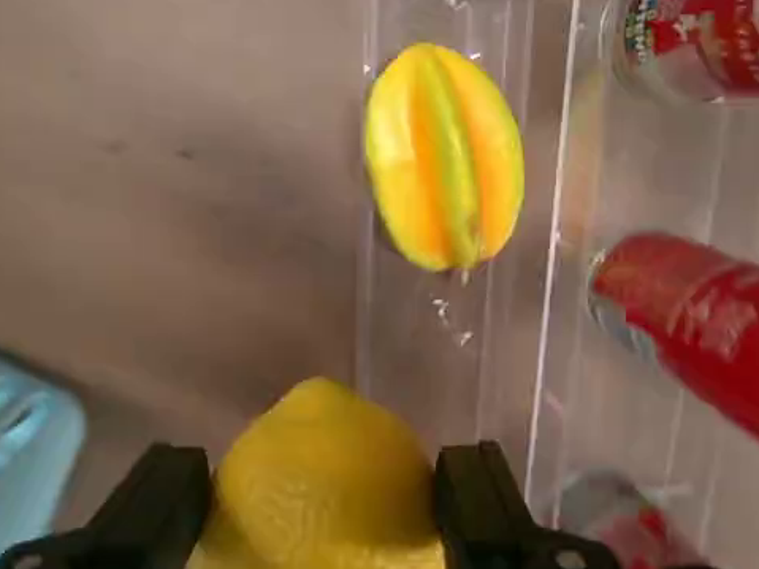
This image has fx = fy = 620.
Q1. The ribbed yellow fruit at (446, 159) — how wide is it in reality? Measure in metres. Digits only.
A1. 0.071

Q2. how long the ribbed yellow fruit at (446, 159) is? Measure in metres. Digits only.
A2. 0.100

Q3. Quick one: depth of the ribbed yellow fruit at (446, 159)? Measure in metres. Digits only.
A3. 0.255

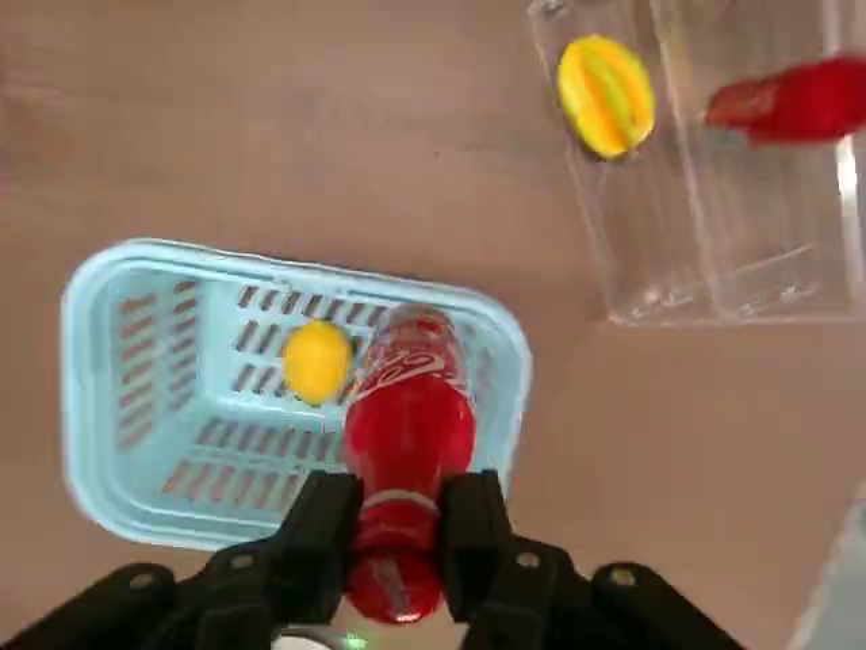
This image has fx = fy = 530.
Q4. The lemon at (317, 359) — how wide is it in reality? Measure in metres. Digits only.
A4. 0.066

Q5. Quick one: depth of the blue basket at (108, 406)? Measure in metres. Digits only.
A5. 0.390

